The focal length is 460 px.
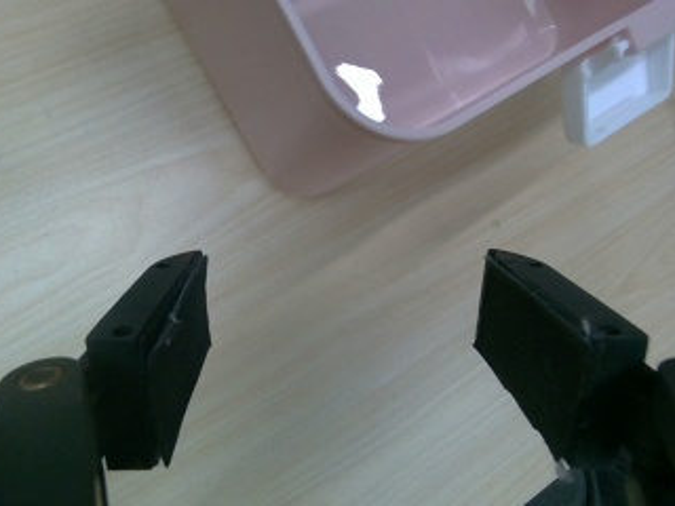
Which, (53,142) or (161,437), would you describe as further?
(53,142)

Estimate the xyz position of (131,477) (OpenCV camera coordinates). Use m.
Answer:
(-0.098, 0.108, 0.210)

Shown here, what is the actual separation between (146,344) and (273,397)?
176 millimetres

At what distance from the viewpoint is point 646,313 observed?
311mm

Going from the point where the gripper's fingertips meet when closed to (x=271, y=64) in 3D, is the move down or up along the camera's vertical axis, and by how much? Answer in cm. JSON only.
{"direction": "up", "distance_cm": 6.8}

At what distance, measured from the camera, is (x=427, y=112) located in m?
0.264

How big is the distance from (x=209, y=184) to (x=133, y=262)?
5.3 centimetres

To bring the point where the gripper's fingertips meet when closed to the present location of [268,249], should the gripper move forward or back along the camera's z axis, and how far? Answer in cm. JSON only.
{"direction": "forward", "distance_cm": 12.0}

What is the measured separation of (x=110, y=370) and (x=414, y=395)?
0.216 metres

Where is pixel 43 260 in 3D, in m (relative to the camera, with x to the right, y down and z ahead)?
(-0.136, 0.003, 0.200)

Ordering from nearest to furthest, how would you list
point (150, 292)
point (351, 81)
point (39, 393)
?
point (39, 393) < point (150, 292) < point (351, 81)

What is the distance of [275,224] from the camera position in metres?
0.235

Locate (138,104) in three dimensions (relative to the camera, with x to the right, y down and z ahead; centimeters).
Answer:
(-9.7, -7.2, 21.5)

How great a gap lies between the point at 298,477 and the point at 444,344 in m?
0.107

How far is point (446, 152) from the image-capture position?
0.267 metres

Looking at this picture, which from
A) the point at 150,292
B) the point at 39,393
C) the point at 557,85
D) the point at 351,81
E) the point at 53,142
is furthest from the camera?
the point at 557,85

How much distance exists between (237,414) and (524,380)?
172mm

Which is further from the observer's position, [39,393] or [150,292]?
[150,292]

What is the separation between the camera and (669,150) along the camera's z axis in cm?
32.1

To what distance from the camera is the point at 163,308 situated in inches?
2.99

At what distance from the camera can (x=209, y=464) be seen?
222 mm

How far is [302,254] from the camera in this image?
0.785 ft

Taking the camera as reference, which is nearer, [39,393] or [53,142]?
[39,393]

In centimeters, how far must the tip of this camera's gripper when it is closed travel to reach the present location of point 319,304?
13.0

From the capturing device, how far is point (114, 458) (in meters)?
0.069

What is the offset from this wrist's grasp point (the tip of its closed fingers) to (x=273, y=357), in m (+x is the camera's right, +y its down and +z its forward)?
(-0.033, 0.046, 0.120)
